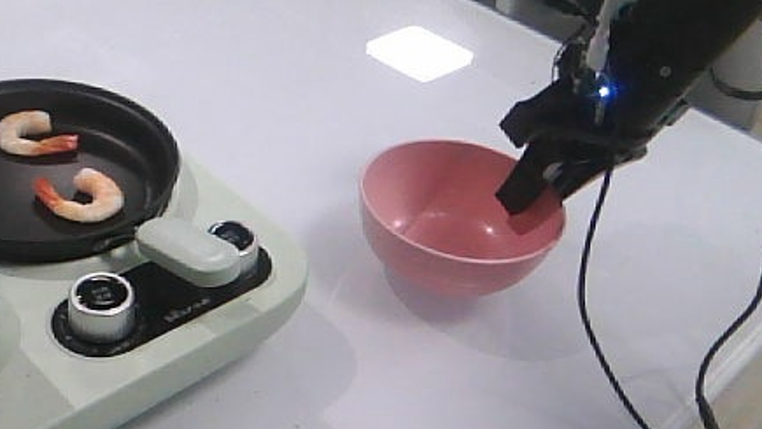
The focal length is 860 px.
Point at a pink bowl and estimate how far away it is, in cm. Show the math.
Pixel: (438, 228)
Opposite edges: (363, 218), (563, 218)
Span in pixels = 563 - 363 = 200 px
Physical span: about 13.5 cm
Distance from the camera = focal length * physical span / span in pixels = 860 * 13.5 / 200 = 58.0 cm
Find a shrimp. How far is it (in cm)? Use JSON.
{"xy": [27, 123], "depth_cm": 56.2}
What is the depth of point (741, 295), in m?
0.62
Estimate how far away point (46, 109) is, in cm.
57.5
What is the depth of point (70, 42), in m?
0.77
